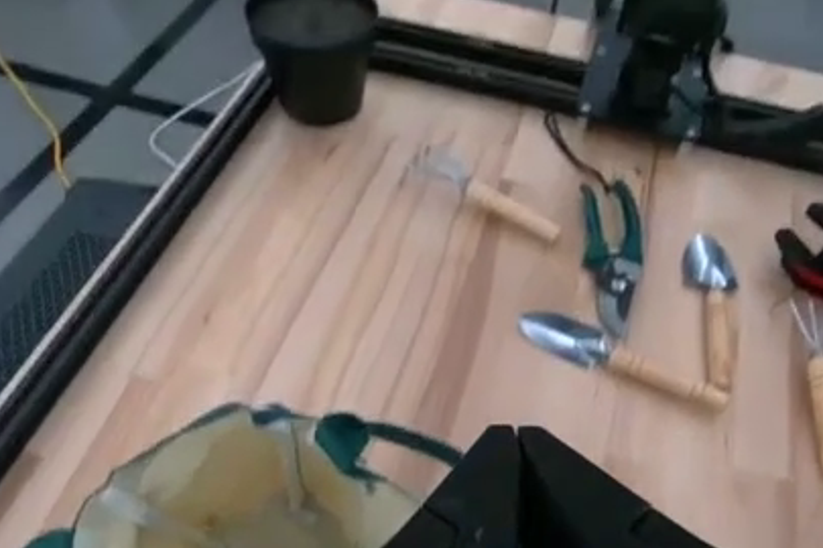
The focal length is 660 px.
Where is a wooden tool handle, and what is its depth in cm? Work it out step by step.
Position in the image: (490, 199)
Edges: (468, 187), (558, 235)
Apparent span = sqrt((558 - 468)^2 + (235 - 187)^2) = 102 px
Actual span ≈ 9.3 cm
Distance from the camera = focal length * actual span / apparent span = 660 * 9.3 / 102 = 60.2 cm
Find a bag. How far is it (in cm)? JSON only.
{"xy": [252, 504], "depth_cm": 39.1}
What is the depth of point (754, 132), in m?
0.658
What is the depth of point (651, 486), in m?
0.467
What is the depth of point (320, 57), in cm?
57.8
